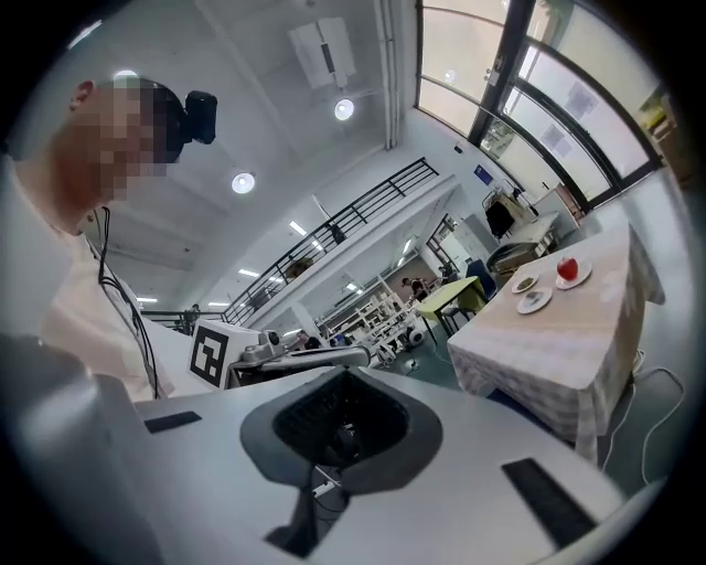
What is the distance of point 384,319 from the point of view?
12.775ft

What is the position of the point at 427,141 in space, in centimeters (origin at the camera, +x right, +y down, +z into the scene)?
(209.4, -379.9, 333.9)

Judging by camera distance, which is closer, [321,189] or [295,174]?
[295,174]

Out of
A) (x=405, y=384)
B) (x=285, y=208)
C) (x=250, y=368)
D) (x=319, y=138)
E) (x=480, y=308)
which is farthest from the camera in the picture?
(x=285, y=208)

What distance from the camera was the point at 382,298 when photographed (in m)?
3.747

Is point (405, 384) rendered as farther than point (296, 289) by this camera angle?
No

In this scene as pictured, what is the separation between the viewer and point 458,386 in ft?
4.147

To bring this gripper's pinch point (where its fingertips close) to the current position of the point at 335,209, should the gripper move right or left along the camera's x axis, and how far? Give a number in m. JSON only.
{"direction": "left", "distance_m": 0.344}

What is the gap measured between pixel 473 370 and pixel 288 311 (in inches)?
163.35

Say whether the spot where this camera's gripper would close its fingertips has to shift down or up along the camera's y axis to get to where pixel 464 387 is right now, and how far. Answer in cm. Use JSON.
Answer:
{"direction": "down", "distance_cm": 51.8}

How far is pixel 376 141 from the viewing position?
4.271 meters

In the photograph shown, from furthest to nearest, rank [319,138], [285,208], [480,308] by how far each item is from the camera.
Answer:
1. [285,208]
2. [319,138]
3. [480,308]

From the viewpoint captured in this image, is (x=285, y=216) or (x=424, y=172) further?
(x=285, y=216)

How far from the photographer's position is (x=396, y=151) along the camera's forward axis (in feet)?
13.785

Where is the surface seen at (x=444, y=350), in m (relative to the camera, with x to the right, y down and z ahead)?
(1.400, 0.958, 2.143)

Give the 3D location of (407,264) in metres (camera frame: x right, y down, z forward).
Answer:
(2.331, -0.816, 6.295)

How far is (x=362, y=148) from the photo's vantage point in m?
4.290

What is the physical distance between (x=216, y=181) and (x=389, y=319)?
529.5 cm

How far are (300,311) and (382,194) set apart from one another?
3.701 m

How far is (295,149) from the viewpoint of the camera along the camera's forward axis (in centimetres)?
350.7

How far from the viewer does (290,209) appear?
469.3 centimetres

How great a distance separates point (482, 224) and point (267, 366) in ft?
17.746

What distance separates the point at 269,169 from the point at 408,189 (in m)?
3.681

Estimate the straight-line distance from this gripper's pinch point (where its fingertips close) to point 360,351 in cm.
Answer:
5.8

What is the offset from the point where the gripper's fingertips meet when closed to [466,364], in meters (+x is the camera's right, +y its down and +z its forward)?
(0.606, 0.353, 0.587)

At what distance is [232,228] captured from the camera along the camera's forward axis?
4059mm

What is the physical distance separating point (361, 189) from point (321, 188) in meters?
1.268
